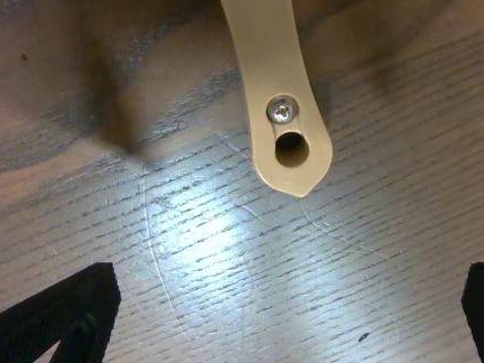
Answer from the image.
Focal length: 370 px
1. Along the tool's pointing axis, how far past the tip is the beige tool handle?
About 3.3 cm, forward only.
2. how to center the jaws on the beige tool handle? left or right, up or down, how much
Shift 0.1 cm right and 2.6 cm up.
